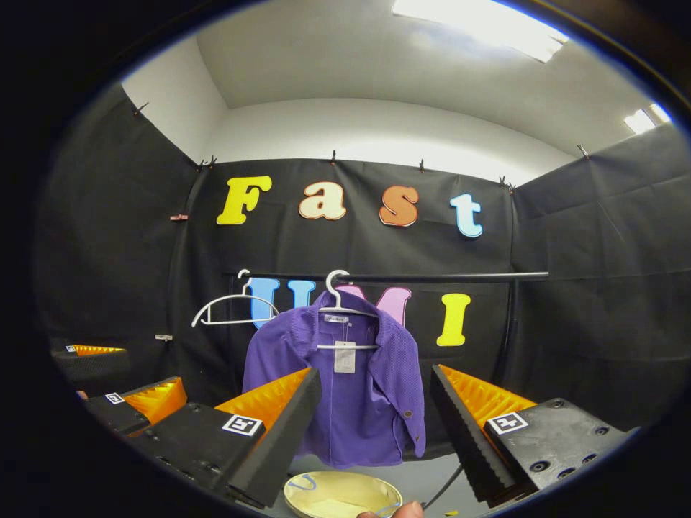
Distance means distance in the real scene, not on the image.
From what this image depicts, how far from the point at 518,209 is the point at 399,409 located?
1443 millimetres

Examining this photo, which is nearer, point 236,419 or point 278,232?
point 236,419

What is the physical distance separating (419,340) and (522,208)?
1.134 meters

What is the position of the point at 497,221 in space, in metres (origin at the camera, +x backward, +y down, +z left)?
(-1.166, -0.271, -0.911)

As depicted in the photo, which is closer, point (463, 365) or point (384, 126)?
point (463, 365)

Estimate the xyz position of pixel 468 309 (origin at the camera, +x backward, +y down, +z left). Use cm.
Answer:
(-106.9, 30.7, -64.9)

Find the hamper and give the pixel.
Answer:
(342, 496)

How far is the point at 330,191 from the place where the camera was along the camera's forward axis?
1.161 metres

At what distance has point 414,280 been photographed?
429mm

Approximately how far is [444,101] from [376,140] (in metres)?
0.915

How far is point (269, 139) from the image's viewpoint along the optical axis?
1.308 m

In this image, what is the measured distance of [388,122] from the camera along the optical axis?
147.8 centimetres

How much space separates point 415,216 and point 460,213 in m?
0.278

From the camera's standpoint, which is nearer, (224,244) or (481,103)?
(224,244)

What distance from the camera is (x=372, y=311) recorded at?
0.518 metres

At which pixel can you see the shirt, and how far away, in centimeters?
(351, 388), 50.8 centimeters

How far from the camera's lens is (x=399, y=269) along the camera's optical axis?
3.591ft

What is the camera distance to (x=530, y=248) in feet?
3.304

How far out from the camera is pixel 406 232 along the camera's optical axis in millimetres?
1133
